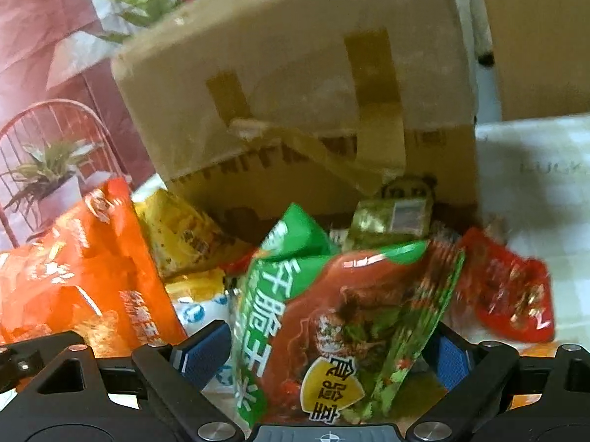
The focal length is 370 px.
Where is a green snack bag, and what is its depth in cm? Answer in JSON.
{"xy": [381, 222], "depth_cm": 26.0}
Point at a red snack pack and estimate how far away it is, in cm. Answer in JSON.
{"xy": [90, 280], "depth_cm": 16.5}
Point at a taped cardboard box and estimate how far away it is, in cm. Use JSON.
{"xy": [313, 87], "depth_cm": 23.2}
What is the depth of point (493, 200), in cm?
31.1
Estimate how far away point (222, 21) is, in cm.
21.2
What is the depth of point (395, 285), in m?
0.11
